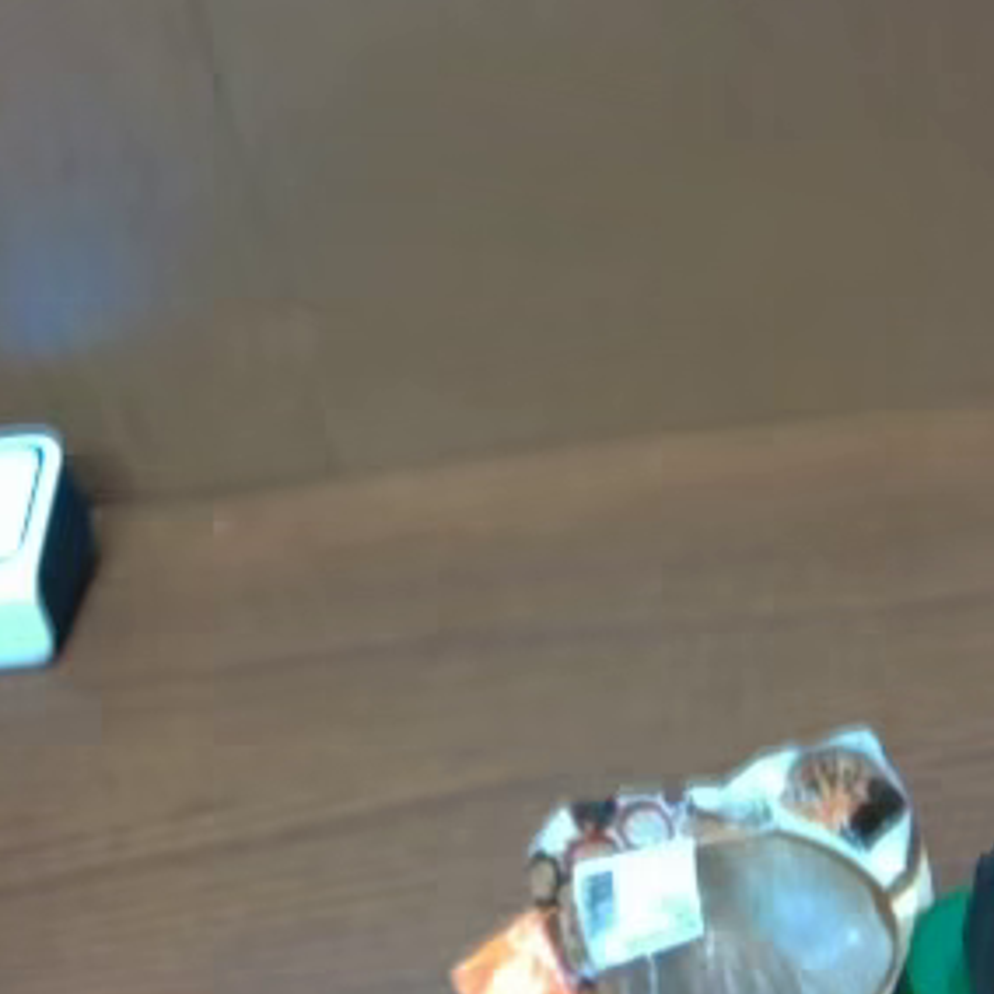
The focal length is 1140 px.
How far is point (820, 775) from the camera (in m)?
0.398
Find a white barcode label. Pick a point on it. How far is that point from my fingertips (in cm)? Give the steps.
Where the fingertips would meet: at (425, 891), depth ≈ 9.5 cm
White barcode label: at (635, 894), depth ≈ 40.0 cm
Ahead = object depth - fingertip depth = 40.0 - 9.5 = 30.5 cm
Right of the fingertips ≈ 7.3 cm
Down from the fingertips ≈ 11.3 cm
Total distance = √(ahead² + right² + down²) = √(30.5² + 7.3² + 11.3²) = 33.3 cm
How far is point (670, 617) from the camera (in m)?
0.593
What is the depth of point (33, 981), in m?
0.499
